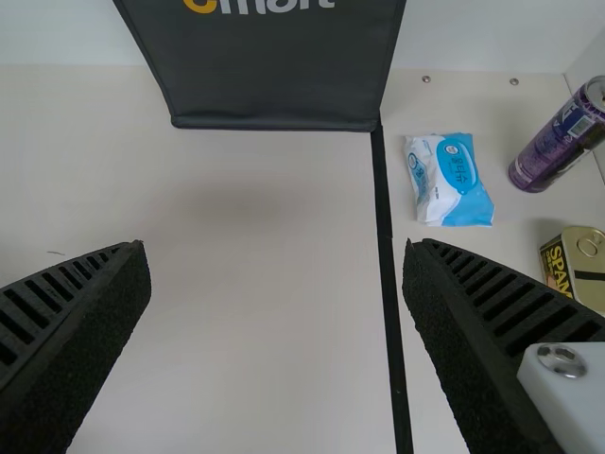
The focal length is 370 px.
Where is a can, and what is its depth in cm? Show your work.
Location: (574, 131)
Edge pixels: (549, 121), (585, 154)
Size in the image = sqrt((585 - 549)^2 + (154 - 121)^2) = 49 px
Actual size ≈ 5.4 cm
Depth = focal length * actual size / size in the image = 370 * 5.4 / 49 = 40.8 cm
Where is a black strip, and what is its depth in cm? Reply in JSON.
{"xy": [389, 302], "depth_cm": 43.5}
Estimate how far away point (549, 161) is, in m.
0.443
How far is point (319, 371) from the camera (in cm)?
40.1
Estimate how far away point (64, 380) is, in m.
0.071
